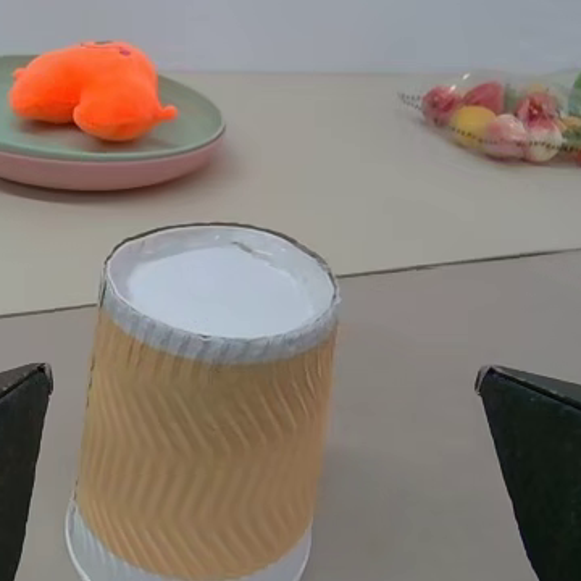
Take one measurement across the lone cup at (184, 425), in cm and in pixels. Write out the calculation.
True size ≈ 6.3 cm
Edges: (84, 411), (324, 445)
Size in pixels = sqrt((324 - 84)^2 + (445 - 411)^2) = 242 px
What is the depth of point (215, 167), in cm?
42.8
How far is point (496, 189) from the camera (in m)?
0.451
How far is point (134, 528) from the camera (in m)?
0.161
